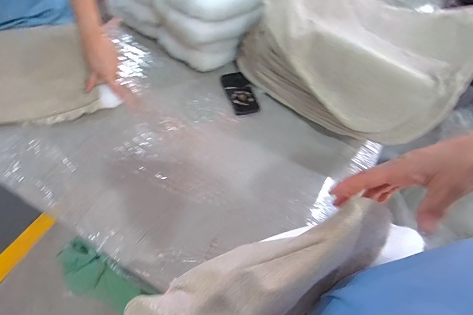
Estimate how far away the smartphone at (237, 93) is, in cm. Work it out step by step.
Opposite edges: (231, 73), (250, 114)
True size parallel to the image plane ≈ 14.2 cm
Size in the image = sqrt((250 - 231)^2 + (114 - 73)^2) = 45 px
Focal length ≈ 270 px
Depth = focal length * true size / size in the image = 270 * 14.2 / 45 = 85.2 cm
